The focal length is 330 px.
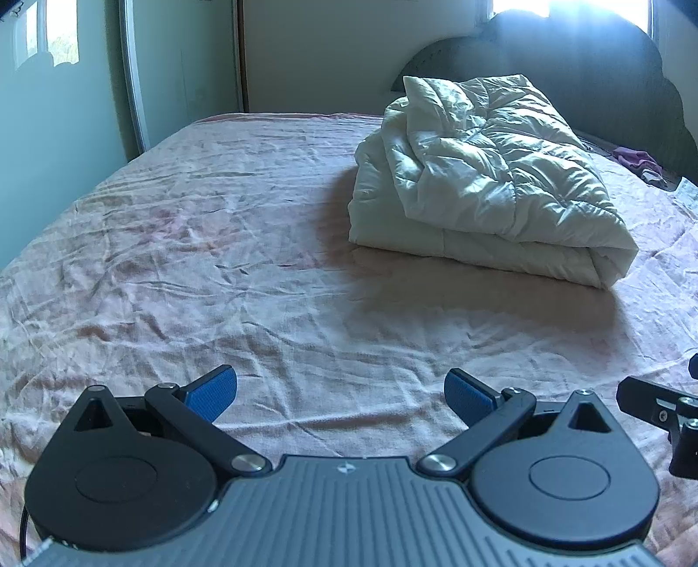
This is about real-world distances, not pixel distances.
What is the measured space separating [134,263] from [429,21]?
5.089ft

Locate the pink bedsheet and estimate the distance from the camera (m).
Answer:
(196,244), 0.269 m

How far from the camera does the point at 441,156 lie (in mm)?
227

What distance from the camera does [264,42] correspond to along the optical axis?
118.1 cm

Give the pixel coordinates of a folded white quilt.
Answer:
(480, 179)

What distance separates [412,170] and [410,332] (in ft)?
0.463

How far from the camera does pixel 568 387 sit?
16.2 centimetres

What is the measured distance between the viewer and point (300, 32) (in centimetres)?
114.4

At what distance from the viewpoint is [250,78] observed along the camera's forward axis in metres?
1.316

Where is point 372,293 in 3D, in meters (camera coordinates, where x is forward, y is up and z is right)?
(0.226, 0.000, 0.020)

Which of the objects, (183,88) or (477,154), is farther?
(183,88)

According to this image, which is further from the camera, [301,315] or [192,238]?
[192,238]

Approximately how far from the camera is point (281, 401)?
0.162 meters

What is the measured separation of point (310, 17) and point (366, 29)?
0.268 metres

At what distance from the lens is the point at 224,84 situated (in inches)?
46.53

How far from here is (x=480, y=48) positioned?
1060mm

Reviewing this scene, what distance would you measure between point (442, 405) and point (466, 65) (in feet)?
5.095

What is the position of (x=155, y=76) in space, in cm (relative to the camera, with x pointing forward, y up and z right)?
(74.5, 70.7, -61.7)

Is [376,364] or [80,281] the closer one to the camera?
[376,364]
